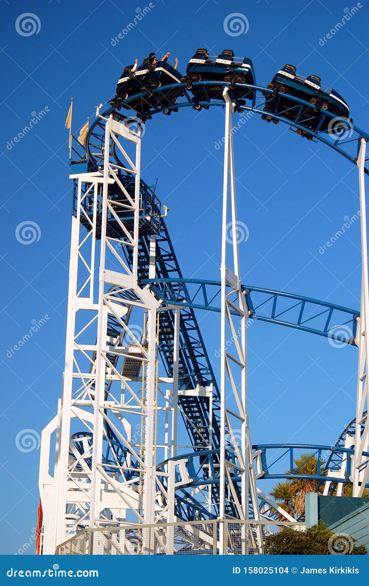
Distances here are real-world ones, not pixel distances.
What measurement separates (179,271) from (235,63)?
1185 cm

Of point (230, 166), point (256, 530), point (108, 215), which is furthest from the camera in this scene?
point (108, 215)

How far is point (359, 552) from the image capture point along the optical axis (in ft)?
47.0

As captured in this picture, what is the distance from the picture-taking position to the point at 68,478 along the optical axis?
976 inches

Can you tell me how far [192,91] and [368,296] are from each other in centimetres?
801

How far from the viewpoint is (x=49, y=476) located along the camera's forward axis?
85.5 feet

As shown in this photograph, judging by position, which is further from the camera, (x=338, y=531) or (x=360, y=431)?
(x=360, y=431)

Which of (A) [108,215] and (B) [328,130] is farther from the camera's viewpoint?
(A) [108,215]

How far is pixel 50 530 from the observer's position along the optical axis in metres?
24.8

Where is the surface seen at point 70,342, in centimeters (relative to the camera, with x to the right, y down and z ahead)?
(-361, 156, 2481)

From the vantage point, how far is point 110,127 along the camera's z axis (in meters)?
23.6

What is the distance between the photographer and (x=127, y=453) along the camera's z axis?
2898 cm

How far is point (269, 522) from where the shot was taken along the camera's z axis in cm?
1518

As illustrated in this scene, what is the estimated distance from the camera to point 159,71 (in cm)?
2336

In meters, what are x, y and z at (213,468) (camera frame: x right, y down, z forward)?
(1.09, 6.62, 29.39)

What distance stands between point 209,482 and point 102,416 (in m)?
8.87

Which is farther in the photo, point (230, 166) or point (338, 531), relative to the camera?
point (230, 166)

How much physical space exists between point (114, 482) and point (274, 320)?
30.8 ft

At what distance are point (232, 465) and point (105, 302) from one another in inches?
242

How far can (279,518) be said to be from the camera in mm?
31703

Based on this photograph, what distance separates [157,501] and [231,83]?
16146mm

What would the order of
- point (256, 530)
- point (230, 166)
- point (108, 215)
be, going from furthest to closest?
point (108, 215)
point (230, 166)
point (256, 530)
